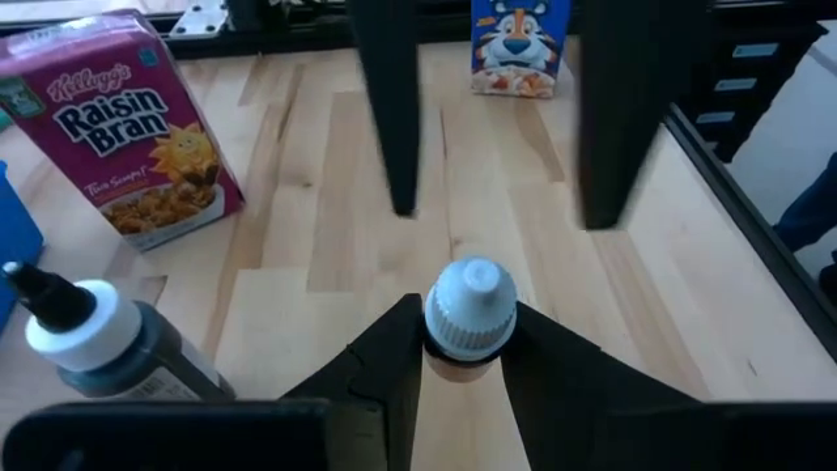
| the dark bottle at (97, 347) ahead of fingertips along the approach axis (centimeters) | 1.6 |
| end effector approach distance the blue carton at (519, 47) (centimeters) | 27.1 |
| lateral and vertical gripper move to the Raisin Bran carton at (131, 131) (centimeters) | left: 16.6 and up: 3.3 |
| the Raisin Bran carton at (131, 131) depth along approach from the jaw tips (centimeters) | 13.3 |
| Vertical direction from the gripper's centerline to the small bottle at (472, 301) in wrist view | up |
| left-right and up-down from the gripper axis to the blue carton at (519, 47) (centimeters) | right: 6.7 and up: 8.4 |
| TCP lateral offset to the dark bottle at (97, 347) (centimeters) | left: 11.3 |
